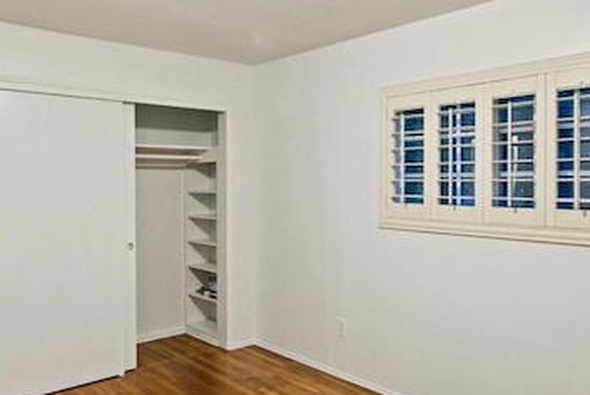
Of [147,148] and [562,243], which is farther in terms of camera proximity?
[147,148]

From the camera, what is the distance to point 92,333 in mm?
4043

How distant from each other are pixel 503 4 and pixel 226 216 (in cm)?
273

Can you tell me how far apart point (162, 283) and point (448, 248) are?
118 inches

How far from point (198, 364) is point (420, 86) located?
9.02ft

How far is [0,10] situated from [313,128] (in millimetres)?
2193

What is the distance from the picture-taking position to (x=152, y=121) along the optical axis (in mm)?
5017

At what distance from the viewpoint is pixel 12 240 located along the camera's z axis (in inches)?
146

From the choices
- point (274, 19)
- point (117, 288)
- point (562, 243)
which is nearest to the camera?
point (562, 243)

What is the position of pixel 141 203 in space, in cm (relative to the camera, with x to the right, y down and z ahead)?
(-143, 7, 521)

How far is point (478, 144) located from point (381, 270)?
1.11 meters

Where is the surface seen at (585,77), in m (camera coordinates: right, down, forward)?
(1.44, -0.58, 2.75)

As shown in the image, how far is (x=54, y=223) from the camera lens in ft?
12.8

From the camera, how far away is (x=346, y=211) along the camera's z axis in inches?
161

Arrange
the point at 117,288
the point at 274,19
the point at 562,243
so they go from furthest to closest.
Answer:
the point at 117,288 → the point at 274,19 → the point at 562,243

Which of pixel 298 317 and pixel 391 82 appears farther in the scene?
pixel 298 317

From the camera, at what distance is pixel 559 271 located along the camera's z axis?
9.30 ft

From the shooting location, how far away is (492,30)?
10.5ft

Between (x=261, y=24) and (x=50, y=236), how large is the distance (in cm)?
203

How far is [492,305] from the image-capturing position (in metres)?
3.13

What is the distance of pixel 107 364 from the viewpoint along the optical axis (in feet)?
13.4

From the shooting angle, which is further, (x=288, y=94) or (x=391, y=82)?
(x=288, y=94)

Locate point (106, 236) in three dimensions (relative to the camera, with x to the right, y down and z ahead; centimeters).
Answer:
(-140, 30, 413)
